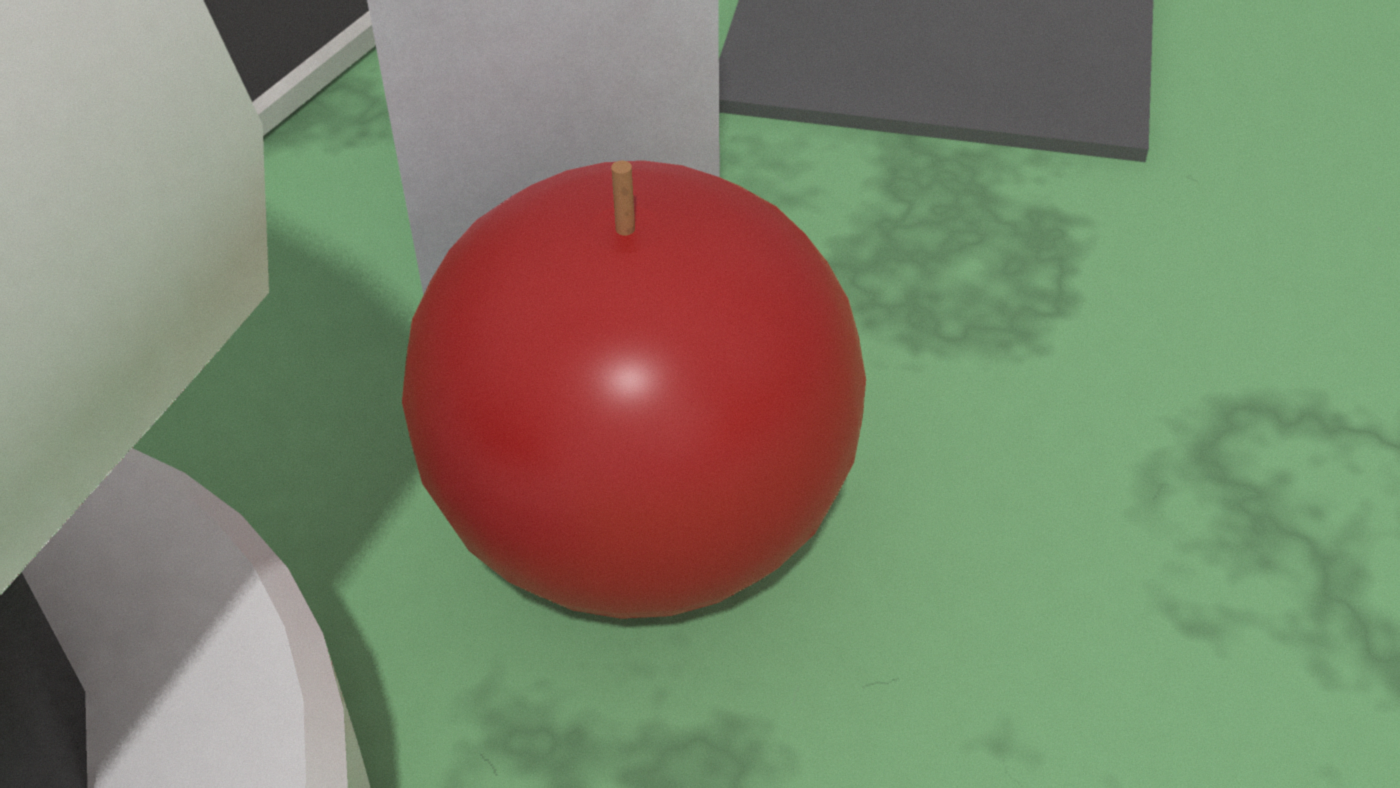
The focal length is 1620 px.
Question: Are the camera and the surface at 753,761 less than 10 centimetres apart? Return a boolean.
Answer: False

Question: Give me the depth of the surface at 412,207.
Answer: ~25.6 centimetres

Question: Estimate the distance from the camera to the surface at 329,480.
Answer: ~25.8 centimetres

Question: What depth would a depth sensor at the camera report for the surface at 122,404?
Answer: ~14.3 centimetres

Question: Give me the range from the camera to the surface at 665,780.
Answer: ~22.1 centimetres

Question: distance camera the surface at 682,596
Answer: ~21.5 centimetres

